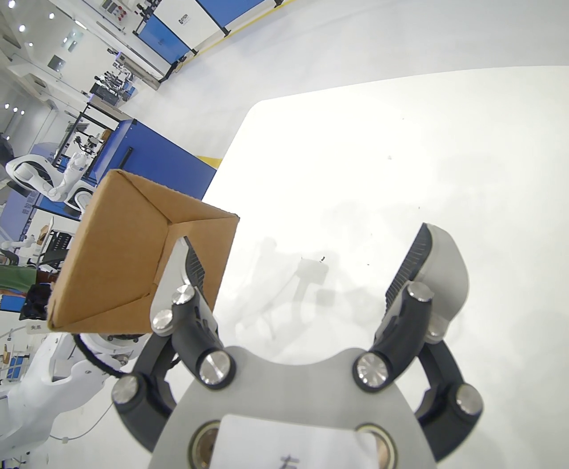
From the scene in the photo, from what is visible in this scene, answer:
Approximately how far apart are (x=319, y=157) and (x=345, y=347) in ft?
1.156

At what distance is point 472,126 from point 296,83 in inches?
72.62

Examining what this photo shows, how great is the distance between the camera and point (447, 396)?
6.4 cm

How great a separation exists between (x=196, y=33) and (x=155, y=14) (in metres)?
0.827

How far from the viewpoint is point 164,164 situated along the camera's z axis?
1165 mm

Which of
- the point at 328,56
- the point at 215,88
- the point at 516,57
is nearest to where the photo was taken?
the point at 516,57

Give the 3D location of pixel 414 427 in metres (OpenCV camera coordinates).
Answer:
(0.029, 0.048, 0.049)

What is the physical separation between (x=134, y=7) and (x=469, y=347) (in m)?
6.506

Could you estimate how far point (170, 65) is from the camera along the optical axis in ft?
15.834

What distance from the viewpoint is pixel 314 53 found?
1820mm

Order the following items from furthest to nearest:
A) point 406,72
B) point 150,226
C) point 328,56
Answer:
1. point 328,56
2. point 406,72
3. point 150,226

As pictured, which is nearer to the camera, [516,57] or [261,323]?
[261,323]

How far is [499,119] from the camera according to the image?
0.948 ft

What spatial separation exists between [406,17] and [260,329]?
207.2cm

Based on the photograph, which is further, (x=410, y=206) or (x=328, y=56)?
(x=328, y=56)

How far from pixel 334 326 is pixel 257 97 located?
233.6 cm

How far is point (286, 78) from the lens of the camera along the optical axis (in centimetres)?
191.5

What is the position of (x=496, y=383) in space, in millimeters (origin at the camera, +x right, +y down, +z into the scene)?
(211, 161, 206)

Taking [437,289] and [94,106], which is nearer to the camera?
[437,289]

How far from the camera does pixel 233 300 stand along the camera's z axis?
0.448 m

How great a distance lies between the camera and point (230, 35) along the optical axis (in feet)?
11.568

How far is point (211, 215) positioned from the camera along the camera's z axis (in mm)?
151

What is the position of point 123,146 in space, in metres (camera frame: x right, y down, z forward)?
(-0.837, -0.403, 1.022)
